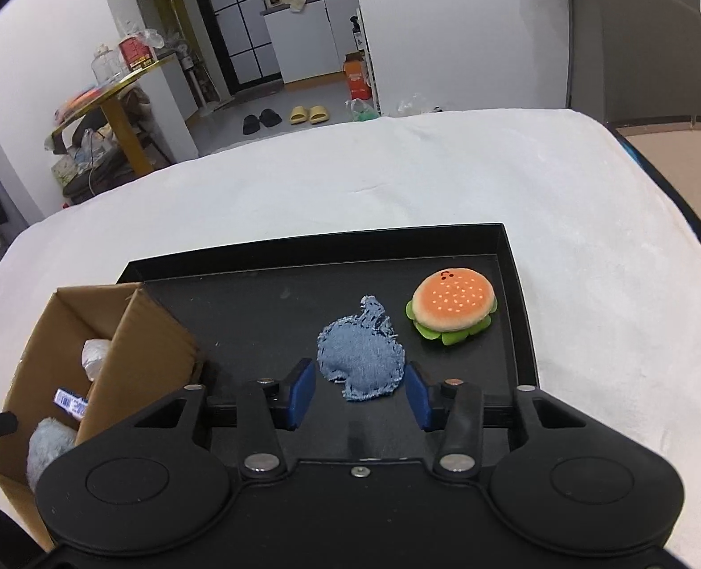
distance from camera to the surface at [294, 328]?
27 cm or so.

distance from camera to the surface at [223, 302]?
31 cm or so.

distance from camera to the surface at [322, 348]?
24 cm or so.

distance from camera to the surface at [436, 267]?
27 cm or so.

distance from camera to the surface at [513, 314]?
22 cm or so.

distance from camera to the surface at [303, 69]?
224 cm or so.

